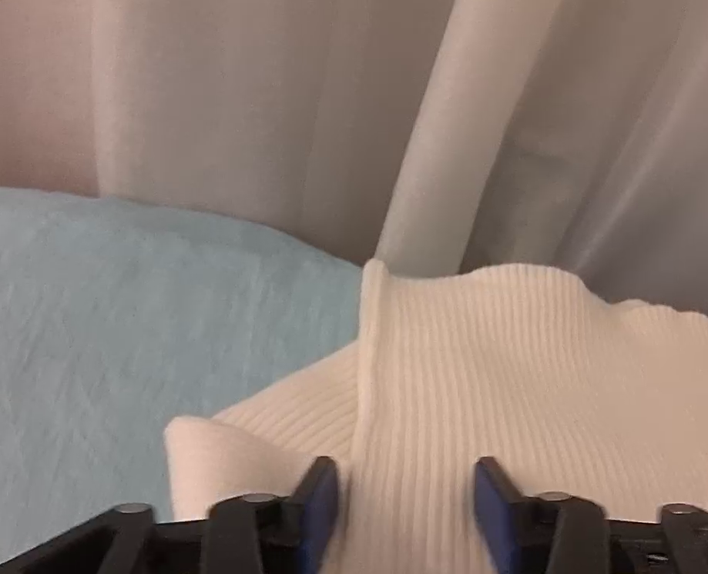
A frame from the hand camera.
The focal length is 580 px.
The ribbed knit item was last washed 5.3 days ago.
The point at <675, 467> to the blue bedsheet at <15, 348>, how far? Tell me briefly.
Approximately 10.5in.

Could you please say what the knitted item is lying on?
The blue cloth.

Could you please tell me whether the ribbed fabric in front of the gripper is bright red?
No, the ribbed fabric is actually cream-coloured.

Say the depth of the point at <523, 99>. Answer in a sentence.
I'd say 12.1in.

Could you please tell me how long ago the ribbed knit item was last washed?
5.3 days ago.

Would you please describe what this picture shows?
A black gripper with two fingers is positioned over a cream ribbed knit fabric lying on a plain blue cloth surface, with pale curtain-like drapery behind.

